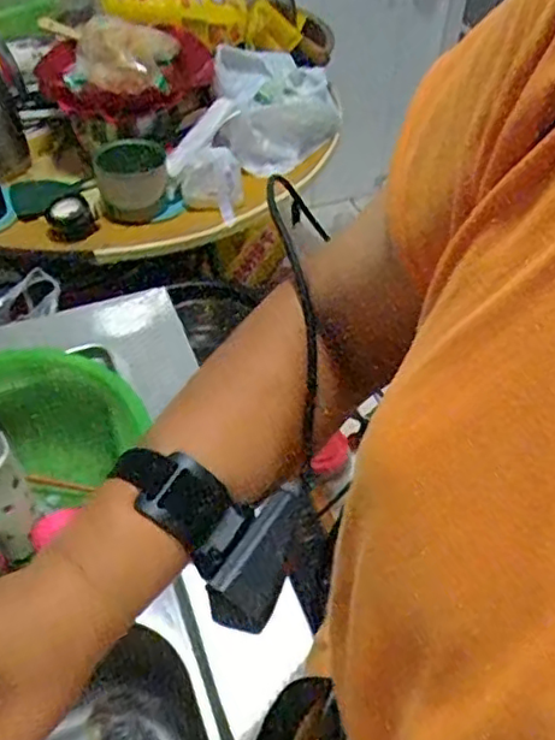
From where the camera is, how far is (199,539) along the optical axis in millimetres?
361

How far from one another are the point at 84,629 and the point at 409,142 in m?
0.259

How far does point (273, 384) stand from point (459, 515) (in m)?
0.154

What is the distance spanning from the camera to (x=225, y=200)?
99.1 cm

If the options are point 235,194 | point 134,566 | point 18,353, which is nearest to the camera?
point 134,566

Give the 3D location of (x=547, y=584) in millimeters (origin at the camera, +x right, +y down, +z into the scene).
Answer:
(81, 65, 219)

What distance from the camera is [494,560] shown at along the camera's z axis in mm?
238

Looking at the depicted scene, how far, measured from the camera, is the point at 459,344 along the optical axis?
0.262 m

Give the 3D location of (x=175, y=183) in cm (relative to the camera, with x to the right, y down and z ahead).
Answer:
(-14.2, -25.9, 98.6)

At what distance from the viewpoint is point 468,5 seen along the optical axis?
5.175 ft

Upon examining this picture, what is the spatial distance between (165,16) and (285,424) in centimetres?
82.9

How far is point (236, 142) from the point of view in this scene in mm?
1003

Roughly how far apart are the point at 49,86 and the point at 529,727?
1.039 metres

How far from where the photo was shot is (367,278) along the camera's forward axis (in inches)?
15.07

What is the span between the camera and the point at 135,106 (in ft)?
3.157

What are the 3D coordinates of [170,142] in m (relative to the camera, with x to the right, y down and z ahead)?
(-0.151, -0.320, 0.997)

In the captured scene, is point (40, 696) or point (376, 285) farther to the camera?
point (376, 285)

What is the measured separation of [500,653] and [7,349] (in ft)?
2.452

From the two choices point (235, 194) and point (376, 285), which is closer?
point (376, 285)

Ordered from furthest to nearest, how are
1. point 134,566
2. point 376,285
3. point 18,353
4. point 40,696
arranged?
point 18,353 → point 376,285 → point 134,566 → point 40,696

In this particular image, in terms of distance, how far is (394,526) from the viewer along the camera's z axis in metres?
0.281

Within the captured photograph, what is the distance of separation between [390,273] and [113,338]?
1.808 ft

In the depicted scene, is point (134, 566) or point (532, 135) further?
point (134, 566)
